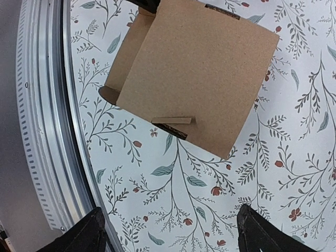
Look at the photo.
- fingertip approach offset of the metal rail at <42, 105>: 18cm
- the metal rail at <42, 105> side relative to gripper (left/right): left
